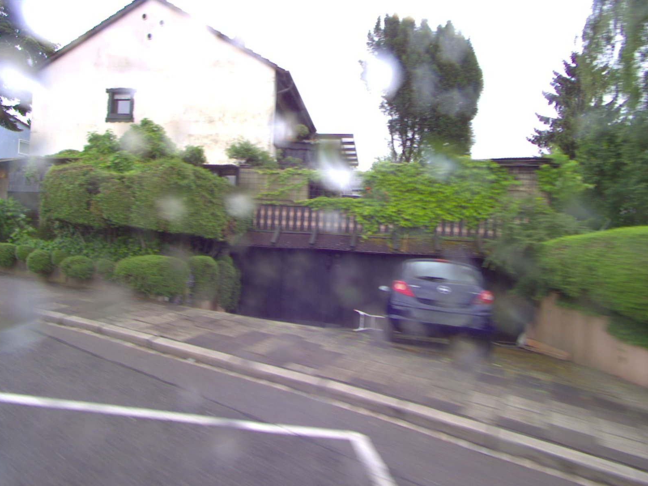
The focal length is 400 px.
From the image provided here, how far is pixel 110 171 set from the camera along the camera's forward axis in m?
8.74

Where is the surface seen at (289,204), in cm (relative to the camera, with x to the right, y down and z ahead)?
(-100, -106, 1147)

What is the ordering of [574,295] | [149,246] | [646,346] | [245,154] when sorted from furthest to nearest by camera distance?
[245,154] → [149,246] → [574,295] → [646,346]

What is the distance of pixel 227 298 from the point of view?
1008 cm

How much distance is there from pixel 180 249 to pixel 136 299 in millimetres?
2055

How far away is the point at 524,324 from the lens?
980 centimetres

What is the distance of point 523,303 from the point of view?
9803mm

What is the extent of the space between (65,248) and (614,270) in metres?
10.2

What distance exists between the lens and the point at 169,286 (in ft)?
25.2

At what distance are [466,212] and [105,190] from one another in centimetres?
861

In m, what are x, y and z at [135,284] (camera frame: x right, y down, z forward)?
(-3.72, 0.79, 7.72)

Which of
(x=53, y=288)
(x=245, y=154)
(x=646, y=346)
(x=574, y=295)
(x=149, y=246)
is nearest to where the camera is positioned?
(x=646, y=346)

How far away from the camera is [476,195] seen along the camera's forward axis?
1061cm

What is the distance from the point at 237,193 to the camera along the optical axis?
10683mm

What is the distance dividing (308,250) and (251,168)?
3363 millimetres

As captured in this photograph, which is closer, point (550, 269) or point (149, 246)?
point (550, 269)

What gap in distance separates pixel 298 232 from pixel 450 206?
4.11 m

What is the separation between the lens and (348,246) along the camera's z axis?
1059 cm

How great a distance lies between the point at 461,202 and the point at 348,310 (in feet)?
13.4

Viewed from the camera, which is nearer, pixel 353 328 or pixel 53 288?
pixel 53 288

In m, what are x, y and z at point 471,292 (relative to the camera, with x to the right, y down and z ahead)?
(2.21, 0.72, 6.11)

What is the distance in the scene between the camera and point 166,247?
8.95m
